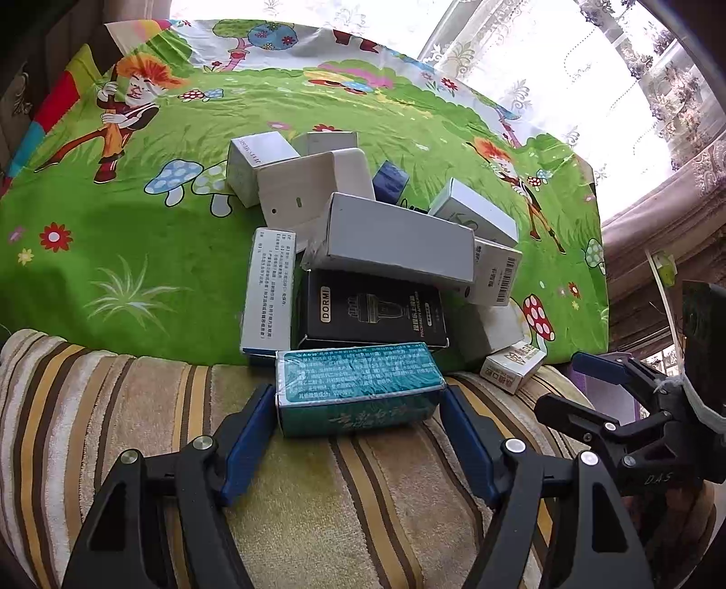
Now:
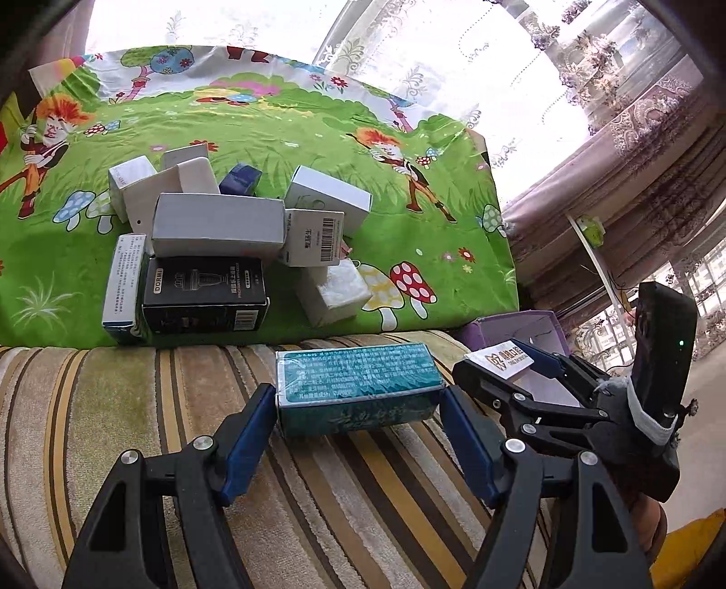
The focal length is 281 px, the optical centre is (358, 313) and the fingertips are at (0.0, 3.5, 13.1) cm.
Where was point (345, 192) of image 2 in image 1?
[495, 216]
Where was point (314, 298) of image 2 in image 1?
[476, 337]
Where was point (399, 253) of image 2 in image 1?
[528, 284]
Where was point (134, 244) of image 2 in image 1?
[280, 244]
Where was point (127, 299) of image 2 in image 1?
[277, 320]
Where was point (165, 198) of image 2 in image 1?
[340, 202]
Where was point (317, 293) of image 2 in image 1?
[482, 334]
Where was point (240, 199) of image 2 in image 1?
[423, 218]
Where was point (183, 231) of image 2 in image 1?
[369, 251]
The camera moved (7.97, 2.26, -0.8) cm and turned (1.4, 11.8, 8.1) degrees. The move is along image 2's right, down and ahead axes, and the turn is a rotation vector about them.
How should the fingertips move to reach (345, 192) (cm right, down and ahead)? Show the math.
In image 1: (495, 216)
Lens distortion: too large to triangulate
Estimated depth ≈ 26.2 cm
Right of the camera ≈ -1.3 cm
Down from the camera ≈ -12.1 cm
From the fingertips = (right, down, depth) - fingertips = (-1.3, -12.1, 26.2) - (0.0, 3.5, 13.1) = (-1.3, -15.6, 13.1) cm
If I closed now, would that point be between the fingertips? no
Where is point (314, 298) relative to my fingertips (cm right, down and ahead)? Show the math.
In image 1: (476, 337)
Lens distortion: too large to triangulate
Estimated depth ≈ 20.9 cm
Right of the camera = (x - centre x) · depth / focal length = (314 - 358) · 20.9 / 281 = -3.3 cm
Down from the camera = (y - centre y) · depth / focal length = (298 - 313) · 20.9 / 281 = -1.1 cm
From the fingertips = (right, down, depth) - fingertips = (-3.3, -1.1, 20.9) - (0.0, 3.5, 13.1) = (-3.3, -4.6, 7.8) cm
If I closed now, would that point be between the fingertips? no
